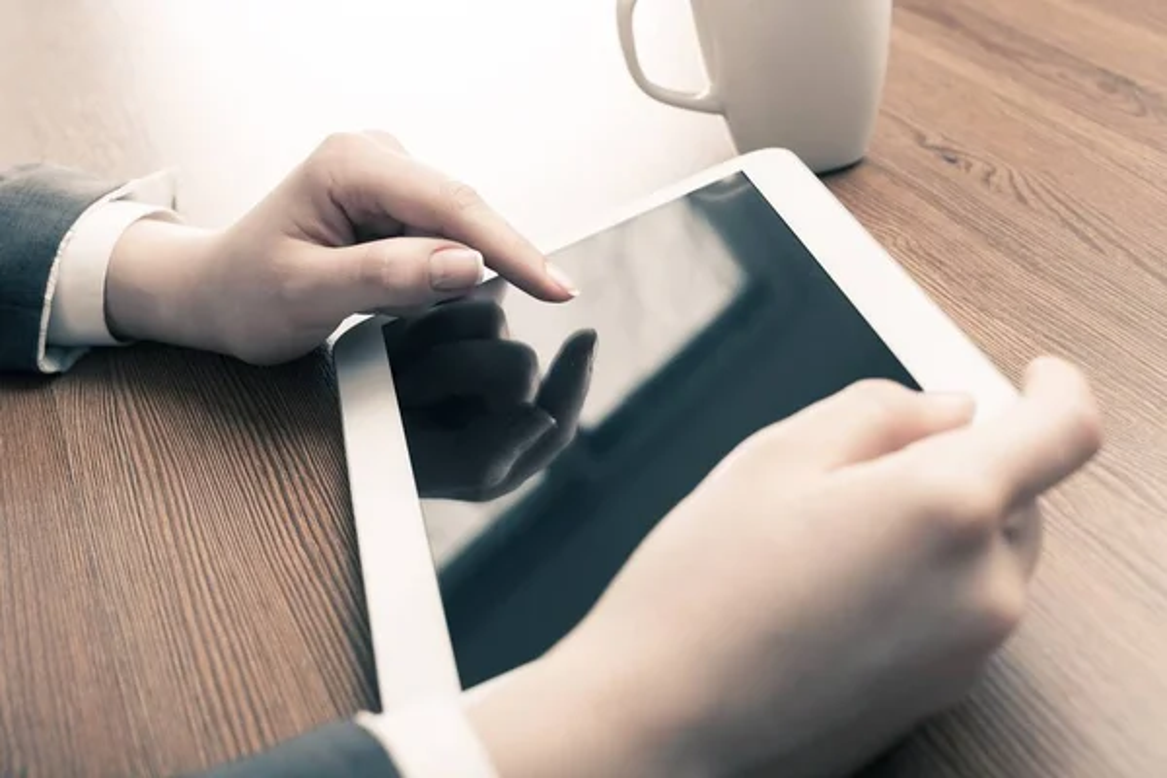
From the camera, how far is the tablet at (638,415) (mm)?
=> 488 millimetres
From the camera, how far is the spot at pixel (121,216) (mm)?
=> 605 millimetres
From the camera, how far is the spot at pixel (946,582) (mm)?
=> 395 millimetres
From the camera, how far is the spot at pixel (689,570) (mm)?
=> 410 millimetres
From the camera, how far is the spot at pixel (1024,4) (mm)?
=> 690 millimetres
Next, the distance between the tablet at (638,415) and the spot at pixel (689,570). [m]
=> 0.087 metres
